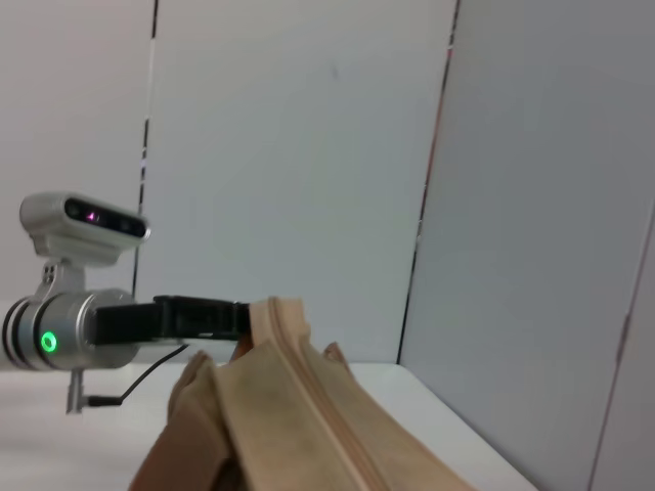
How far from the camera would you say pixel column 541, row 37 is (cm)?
72.9 cm.
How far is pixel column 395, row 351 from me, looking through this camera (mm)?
989 mm.
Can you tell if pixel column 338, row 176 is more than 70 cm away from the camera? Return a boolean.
True
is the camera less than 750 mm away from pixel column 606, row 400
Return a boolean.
True
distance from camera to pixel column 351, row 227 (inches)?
36.1 in.
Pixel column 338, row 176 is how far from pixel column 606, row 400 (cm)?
46.2 cm.
